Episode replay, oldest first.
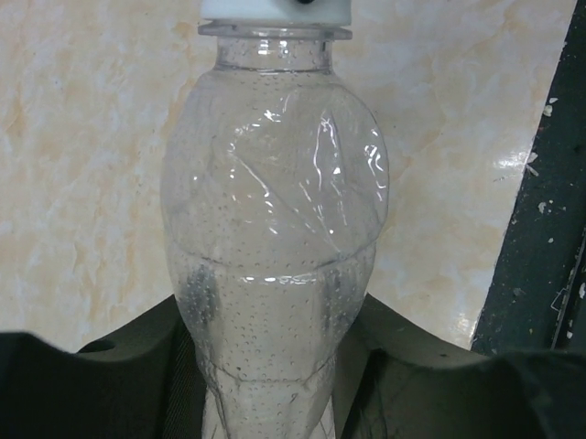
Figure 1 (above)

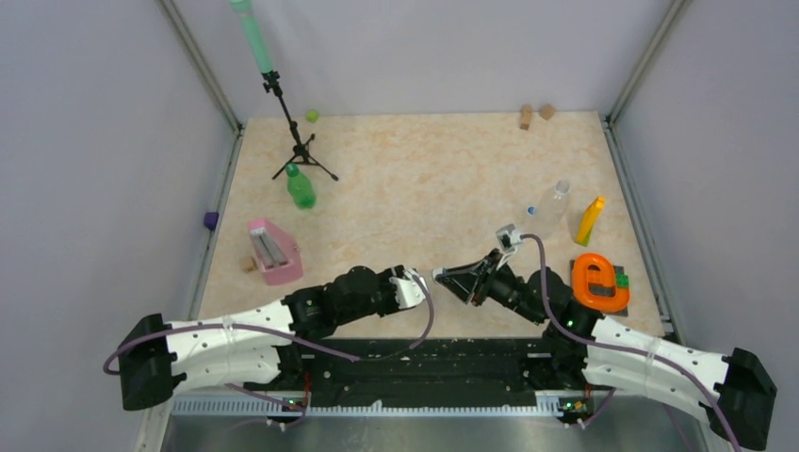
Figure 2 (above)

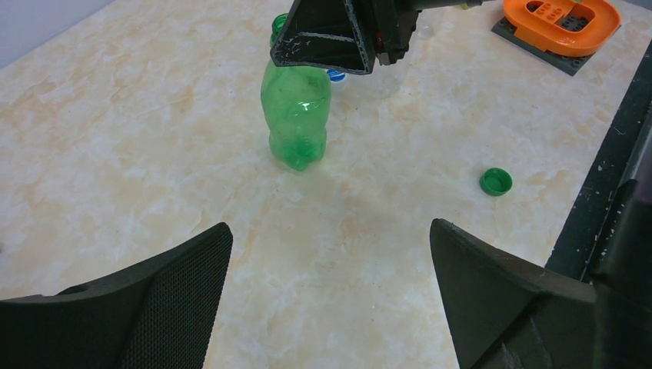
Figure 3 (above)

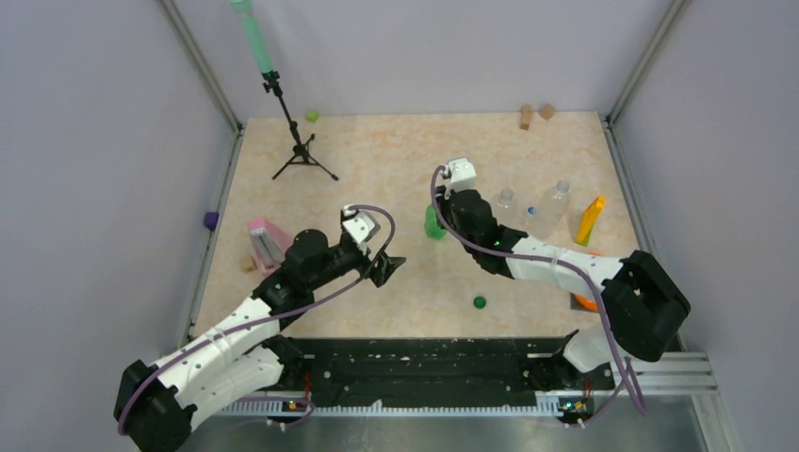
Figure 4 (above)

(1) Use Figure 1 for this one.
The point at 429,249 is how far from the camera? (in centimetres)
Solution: 24.3
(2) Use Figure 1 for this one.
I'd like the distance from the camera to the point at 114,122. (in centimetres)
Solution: 34.2
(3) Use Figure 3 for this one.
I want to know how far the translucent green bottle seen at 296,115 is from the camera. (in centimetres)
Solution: 28.6
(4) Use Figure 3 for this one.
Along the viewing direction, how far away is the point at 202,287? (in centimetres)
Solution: 11.2
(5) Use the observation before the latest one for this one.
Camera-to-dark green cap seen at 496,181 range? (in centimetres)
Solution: 36.3
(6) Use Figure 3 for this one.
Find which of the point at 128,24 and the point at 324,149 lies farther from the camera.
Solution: point at 128,24
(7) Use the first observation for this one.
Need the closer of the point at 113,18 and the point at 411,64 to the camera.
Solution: point at 411,64
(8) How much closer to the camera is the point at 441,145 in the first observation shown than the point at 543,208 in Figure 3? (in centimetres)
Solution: 10.1
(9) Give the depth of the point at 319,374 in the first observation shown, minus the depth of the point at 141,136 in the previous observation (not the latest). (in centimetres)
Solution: -31.3
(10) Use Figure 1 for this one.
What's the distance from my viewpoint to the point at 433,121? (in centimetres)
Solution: 25.4
